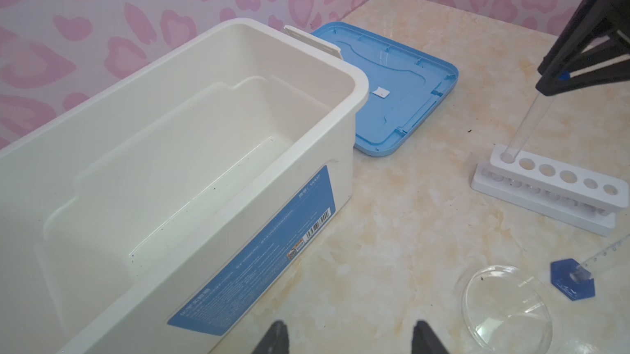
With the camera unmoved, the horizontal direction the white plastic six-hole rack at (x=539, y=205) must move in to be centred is left.
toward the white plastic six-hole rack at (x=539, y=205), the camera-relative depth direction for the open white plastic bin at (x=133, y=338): farther
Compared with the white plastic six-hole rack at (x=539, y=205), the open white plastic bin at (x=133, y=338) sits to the left in the photo.
